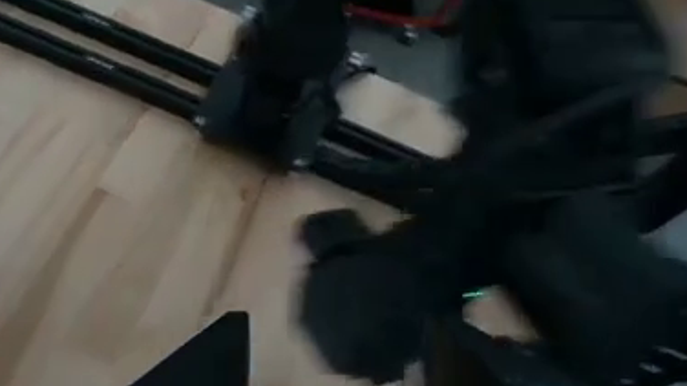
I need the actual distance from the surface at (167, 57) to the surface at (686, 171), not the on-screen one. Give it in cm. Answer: 50.6 centimeters.
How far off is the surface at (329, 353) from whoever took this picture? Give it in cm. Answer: 29.0 centimeters.
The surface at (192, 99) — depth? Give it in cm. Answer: 61.7 centimeters.
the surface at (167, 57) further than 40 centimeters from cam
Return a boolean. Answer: True
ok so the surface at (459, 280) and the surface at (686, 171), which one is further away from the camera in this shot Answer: The surface at (686, 171).
